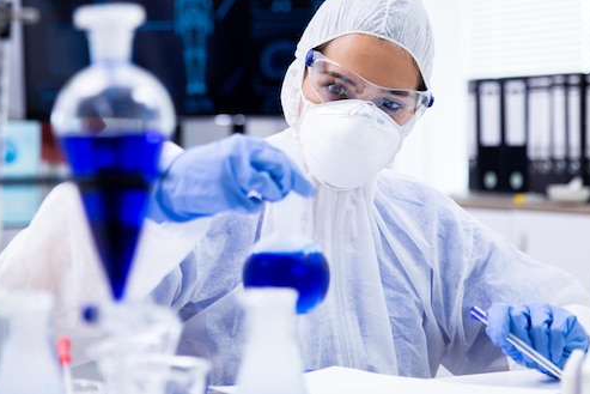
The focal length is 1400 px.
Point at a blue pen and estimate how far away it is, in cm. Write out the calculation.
Pixel: (521, 345)
Edge pixels: (470, 308), (560, 375)
Size in pixels = √((560 - 470)² + (375 - 308)²) = 112 px
True size ≈ 14.7 cm
Depth = focal length · true size / size in pixels = 1400 · 14.7 / 112 = 183.8 cm
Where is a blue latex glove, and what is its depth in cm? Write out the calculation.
Pixel: (229, 179)
Edge pixels: (156, 191), (297, 168)
Size in pixels = √((297 - 156)² + (191 - 168)²) = 143 px
True size ≈ 16.1 cm
Depth = focal length · true size / size in pixels = 1400 · 16.1 / 143 = 157.6 cm
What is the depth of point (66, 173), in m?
1.355
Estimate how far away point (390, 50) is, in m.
2.096
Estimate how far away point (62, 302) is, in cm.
169.5
